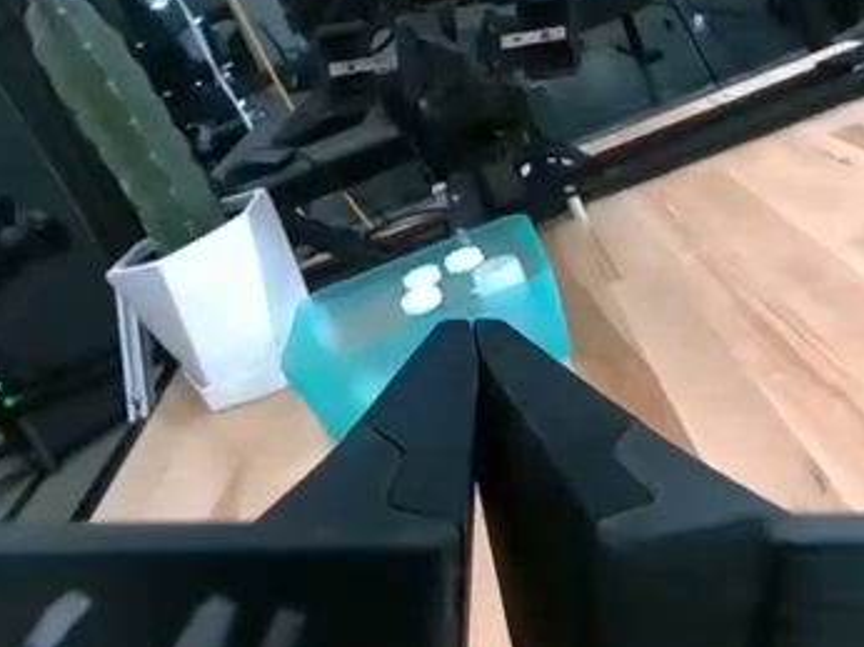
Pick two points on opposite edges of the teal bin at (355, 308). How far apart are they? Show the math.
True span ≈ 17.7 cm
Opposite edges: (285, 372), (556, 284)
Apparent span = √((556 − 285)² + (372 − 284)²) = 285 px
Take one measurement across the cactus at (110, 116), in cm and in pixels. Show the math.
True span ≈ 6.1 cm
Opposite edges: (85, 133), (152, 90)
Apparent span = √((152 − 85)² + (133 − 90)²) = 80 px
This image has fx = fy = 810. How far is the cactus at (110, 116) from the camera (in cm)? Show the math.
Distance from the camera = focal length × true span ÷ apparent span = 810 × 6.1 ÷ 80 = 61.8 cm
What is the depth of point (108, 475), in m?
0.62
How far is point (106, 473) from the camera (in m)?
0.63
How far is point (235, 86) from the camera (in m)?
3.81
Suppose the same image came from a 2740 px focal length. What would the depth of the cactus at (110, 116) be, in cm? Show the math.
Distance from the camera = focal length × true span ÷ apparent span = 2740 × 6.1 ÷ 80 = 208.9 cm
